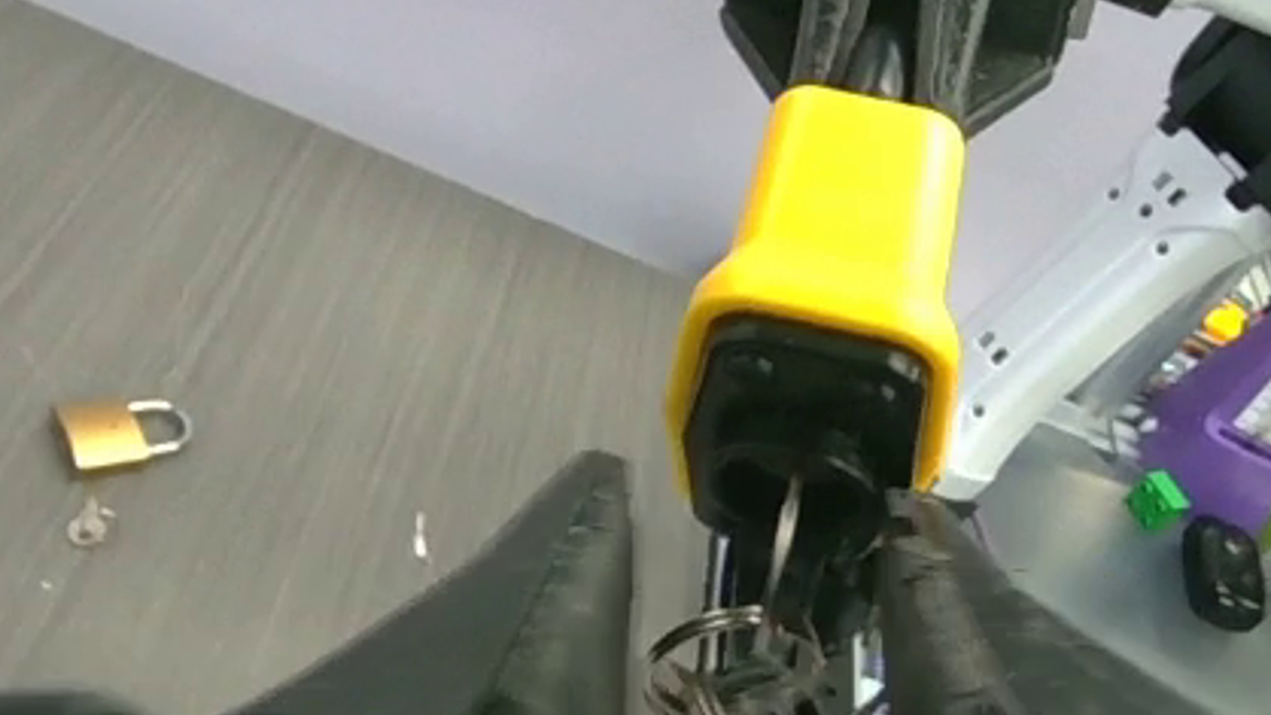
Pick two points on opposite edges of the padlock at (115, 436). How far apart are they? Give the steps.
Physical size ≈ 5.4 cm
Edge pixels: (66, 438), (190, 433)
Size in pixels = √((190 − 66)² + (438 − 433)²) = 124 px
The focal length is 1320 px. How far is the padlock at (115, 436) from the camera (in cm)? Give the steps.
Distance from the camera = focal length × physical size ÷ size in pixels = 1320 × 5.4 ÷ 124 = 57.5 cm
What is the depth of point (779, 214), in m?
0.14
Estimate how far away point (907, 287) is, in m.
0.13
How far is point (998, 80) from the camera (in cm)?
21.6
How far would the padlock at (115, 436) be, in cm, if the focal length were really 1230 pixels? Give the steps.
Distance from the camera = focal length × physical size ÷ size in pixels = 1230 × 5.4 ÷ 124 = 53.6 cm
